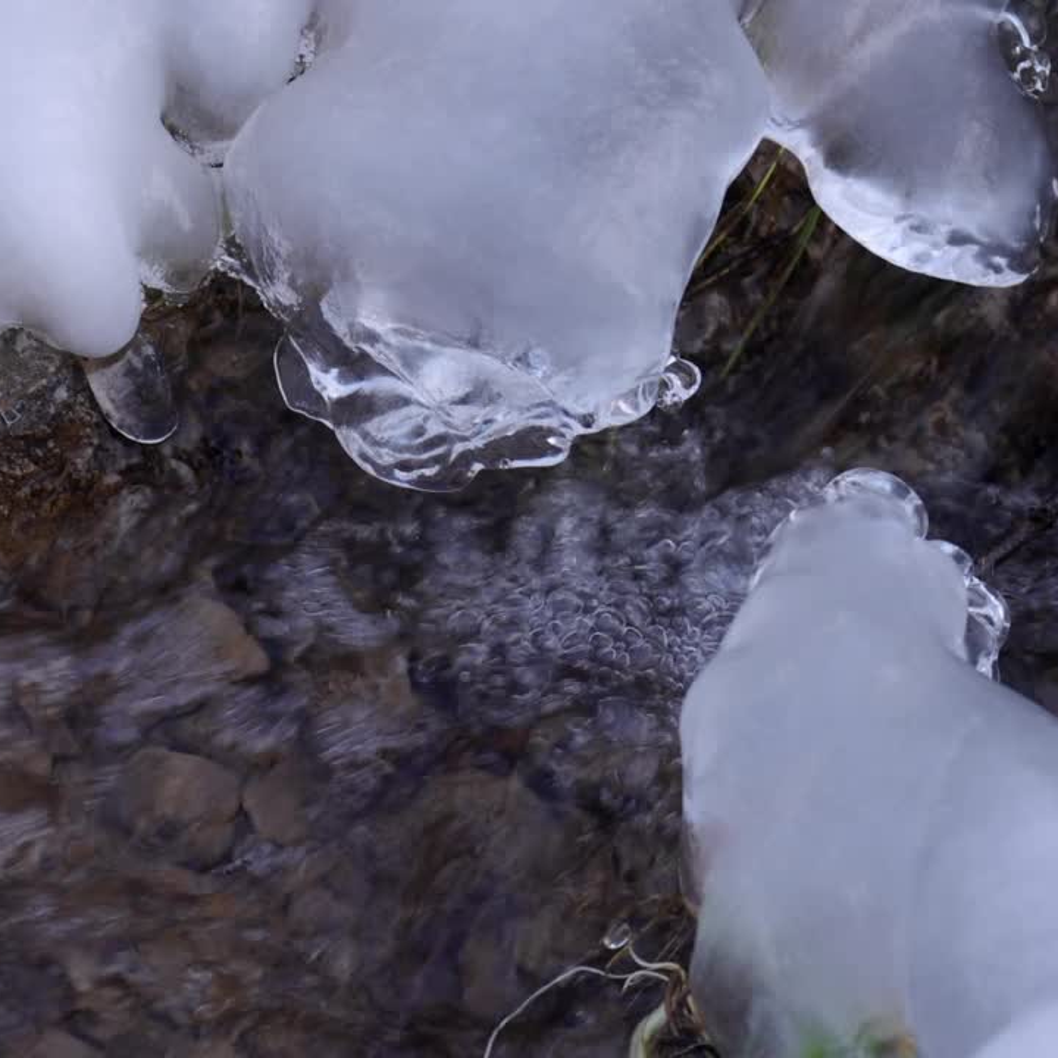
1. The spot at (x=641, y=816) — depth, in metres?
0.721 metres.
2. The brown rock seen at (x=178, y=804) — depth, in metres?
0.688 metres.
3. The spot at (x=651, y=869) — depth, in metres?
0.722 metres.
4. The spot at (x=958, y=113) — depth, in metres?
0.552 metres.
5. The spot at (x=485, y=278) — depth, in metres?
0.494 metres.
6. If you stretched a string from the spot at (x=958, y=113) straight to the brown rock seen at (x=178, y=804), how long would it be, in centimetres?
38.8 centimetres.
